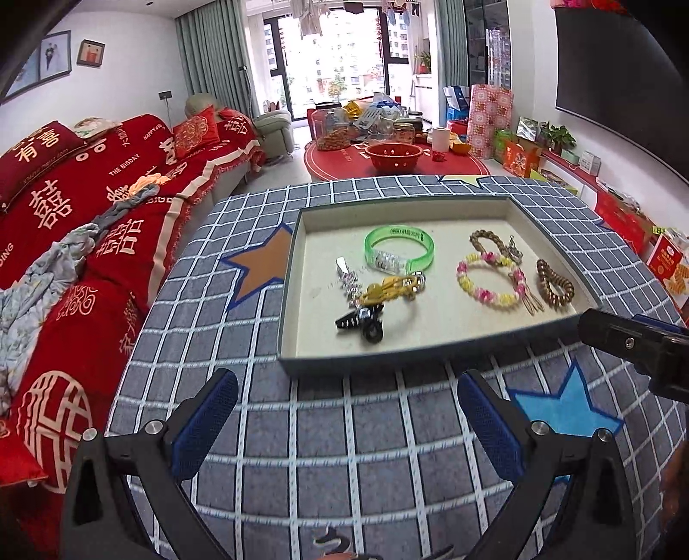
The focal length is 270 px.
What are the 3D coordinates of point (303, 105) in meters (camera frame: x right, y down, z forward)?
(-0.753, -3.217, 3.646)

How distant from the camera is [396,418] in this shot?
166mm

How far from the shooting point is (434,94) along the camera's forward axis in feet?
8.68

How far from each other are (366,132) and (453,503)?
1.27 meters

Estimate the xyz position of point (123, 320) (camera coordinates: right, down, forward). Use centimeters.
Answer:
(-66.1, 7.4, 57.5)

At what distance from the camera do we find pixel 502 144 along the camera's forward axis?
185.7 cm

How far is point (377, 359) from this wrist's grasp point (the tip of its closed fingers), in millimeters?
45

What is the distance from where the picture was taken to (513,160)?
5.762 ft

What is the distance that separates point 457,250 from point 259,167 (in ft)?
7.45

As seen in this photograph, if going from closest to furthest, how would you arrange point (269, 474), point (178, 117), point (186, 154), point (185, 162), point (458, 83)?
point (269, 474) → point (185, 162) → point (186, 154) → point (178, 117) → point (458, 83)

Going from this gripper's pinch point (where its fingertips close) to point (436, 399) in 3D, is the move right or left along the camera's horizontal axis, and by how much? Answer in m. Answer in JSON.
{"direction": "right", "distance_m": 0.063}

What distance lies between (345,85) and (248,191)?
3.19 meters

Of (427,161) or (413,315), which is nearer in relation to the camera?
(413,315)

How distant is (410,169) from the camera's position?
72.8cm

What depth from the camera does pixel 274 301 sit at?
0.25 m

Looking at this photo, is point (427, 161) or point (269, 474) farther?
point (427, 161)

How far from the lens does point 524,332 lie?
165 millimetres

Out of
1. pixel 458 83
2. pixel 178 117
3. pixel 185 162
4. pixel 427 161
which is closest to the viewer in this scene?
pixel 427 161

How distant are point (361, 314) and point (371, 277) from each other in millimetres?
62

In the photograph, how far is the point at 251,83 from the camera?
223.3 cm

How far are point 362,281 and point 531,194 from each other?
40.0cm

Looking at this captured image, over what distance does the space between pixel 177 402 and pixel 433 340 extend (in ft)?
0.74

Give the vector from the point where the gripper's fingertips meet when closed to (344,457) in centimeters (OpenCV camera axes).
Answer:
(-0.2, 7.1, 2.0)

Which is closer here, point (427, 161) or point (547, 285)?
point (547, 285)

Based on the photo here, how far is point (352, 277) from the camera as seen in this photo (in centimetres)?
25.1

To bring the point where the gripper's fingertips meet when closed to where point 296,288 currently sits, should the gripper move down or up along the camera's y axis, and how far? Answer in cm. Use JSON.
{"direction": "up", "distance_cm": 4.1}

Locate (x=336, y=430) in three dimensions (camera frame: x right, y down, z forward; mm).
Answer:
(-8, 91, 164)
